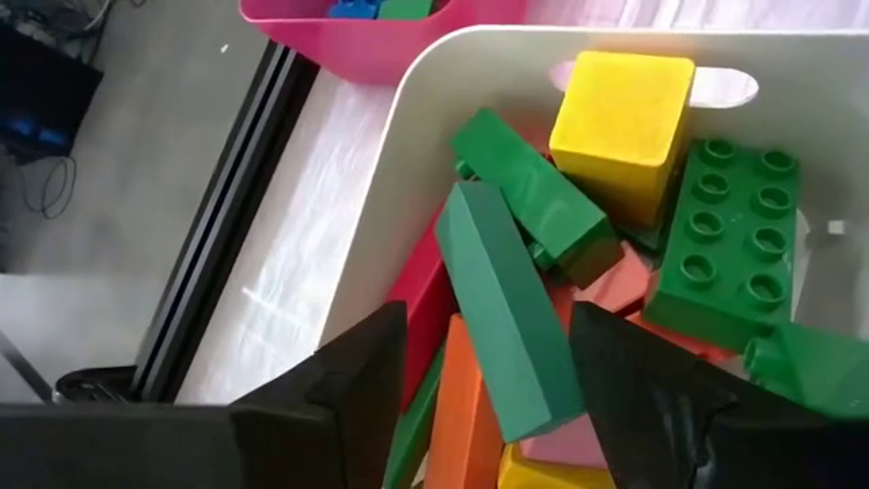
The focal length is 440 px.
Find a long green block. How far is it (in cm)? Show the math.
Location: (508, 311)
Opposite edges: (466, 182), (548, 429)
Apparent size = sqrt((548 - 466)^2 + (429 - 182)^2) = 260 px
Physical size: about 7.3 cm
Depth = focal length * physical size / apparent size = 440 * 7.3 / 260 = 12.4 cm
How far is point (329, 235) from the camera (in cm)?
25.1
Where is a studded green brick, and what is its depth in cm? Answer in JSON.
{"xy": [720, 300], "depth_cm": 11.5}
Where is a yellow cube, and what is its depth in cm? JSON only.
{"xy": [617, 133], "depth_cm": 11.4}
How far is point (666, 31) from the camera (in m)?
0.110
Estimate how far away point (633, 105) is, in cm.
11.3
